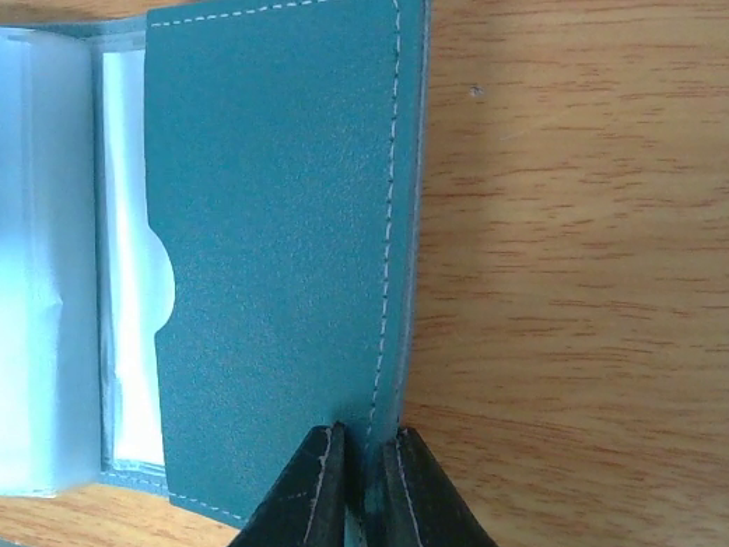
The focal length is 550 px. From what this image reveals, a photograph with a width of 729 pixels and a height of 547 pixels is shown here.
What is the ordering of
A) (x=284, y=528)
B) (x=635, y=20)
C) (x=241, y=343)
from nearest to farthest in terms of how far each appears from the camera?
1. (x=284, y=528)
2. (x=635, y=20)
3. (x=241, y=343)

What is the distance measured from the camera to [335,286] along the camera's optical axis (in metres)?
0.10

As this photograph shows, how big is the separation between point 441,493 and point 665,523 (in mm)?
56

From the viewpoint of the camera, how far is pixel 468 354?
10.3 cm

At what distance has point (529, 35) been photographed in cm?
9.2

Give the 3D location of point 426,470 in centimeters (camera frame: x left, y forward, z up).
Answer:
(-0.8, 7.5, -2.7)

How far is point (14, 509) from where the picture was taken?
0.460 feet

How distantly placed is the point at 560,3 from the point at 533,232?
0.04 meters

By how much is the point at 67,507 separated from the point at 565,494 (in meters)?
0.12

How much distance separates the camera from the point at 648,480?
0.10m

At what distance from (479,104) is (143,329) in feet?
0.27

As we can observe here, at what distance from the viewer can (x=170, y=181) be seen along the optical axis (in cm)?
11.1

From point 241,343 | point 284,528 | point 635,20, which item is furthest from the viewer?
point 241,343

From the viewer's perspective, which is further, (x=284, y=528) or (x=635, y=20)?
(x=635, y=20)

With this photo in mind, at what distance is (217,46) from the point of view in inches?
4.08

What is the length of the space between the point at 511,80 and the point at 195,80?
0.196ft

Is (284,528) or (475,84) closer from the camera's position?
(284,528)

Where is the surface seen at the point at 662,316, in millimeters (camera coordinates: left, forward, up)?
(-50, 93, -7)

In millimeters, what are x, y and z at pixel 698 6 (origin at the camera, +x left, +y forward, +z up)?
(-53, 85, 42)

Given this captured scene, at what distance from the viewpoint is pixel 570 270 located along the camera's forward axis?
0.315ft

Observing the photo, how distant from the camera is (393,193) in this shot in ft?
0.31

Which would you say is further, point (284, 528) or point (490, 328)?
point (490, 328)
